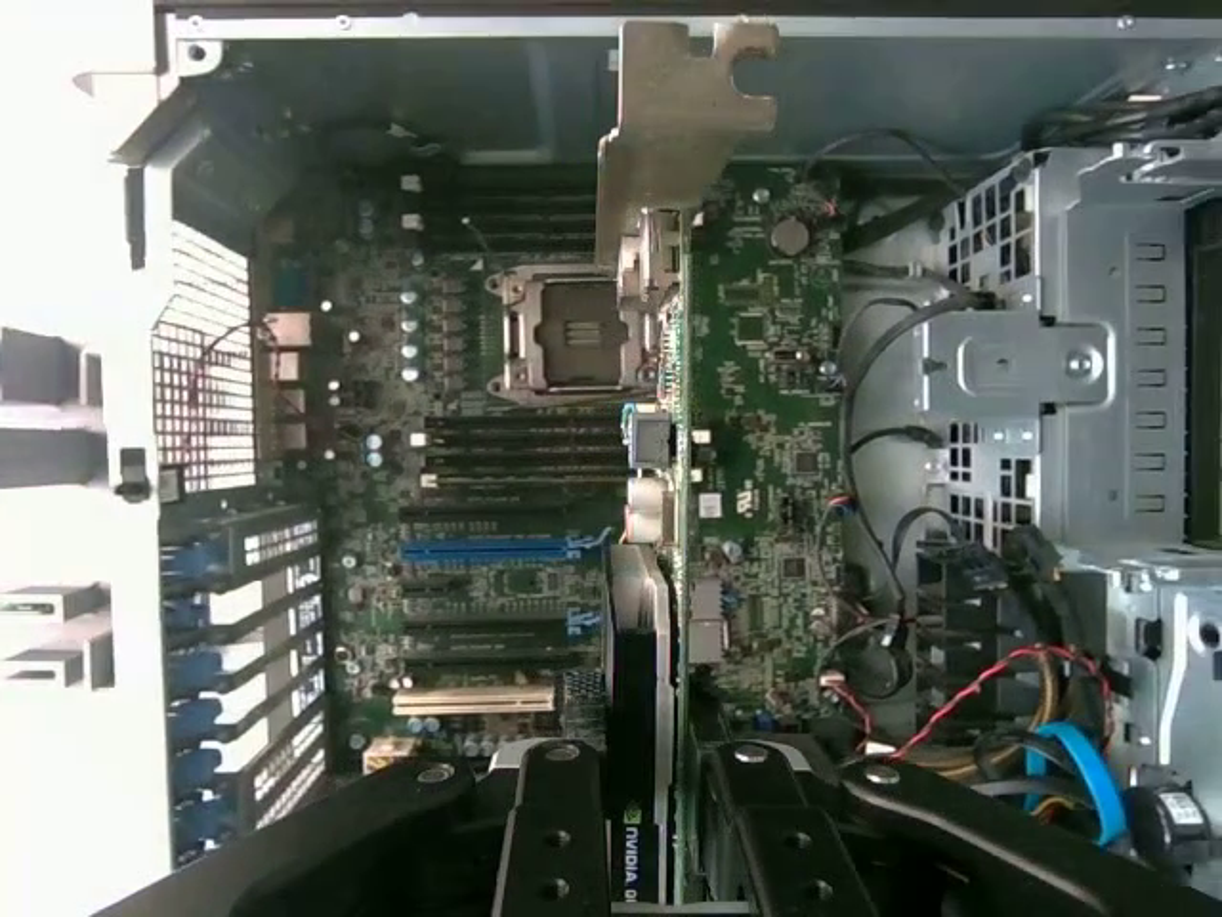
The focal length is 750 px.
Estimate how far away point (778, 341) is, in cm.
41.1
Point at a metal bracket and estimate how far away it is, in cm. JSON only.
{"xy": [990, 363], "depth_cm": 33.3}
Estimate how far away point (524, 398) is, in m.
0.41
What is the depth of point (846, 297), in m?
0.42
